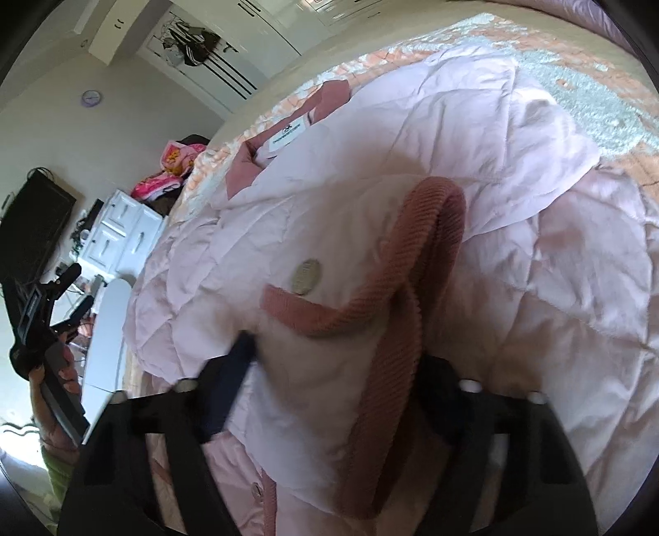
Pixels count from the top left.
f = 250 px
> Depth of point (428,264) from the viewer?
9.6 cm
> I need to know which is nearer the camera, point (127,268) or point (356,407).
point (356,407)
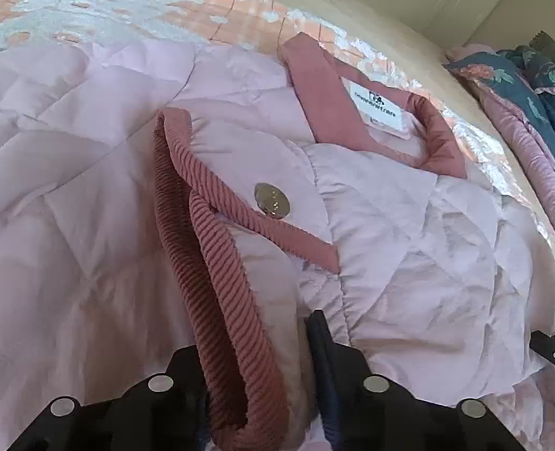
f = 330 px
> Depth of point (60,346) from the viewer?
8.6 cm
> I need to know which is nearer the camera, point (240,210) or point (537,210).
point (240,210)
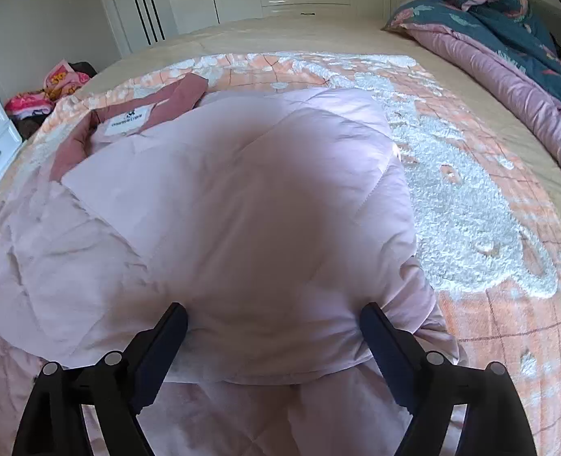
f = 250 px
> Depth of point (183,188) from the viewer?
12.8 cm
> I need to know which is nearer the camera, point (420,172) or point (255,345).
point (255,345)
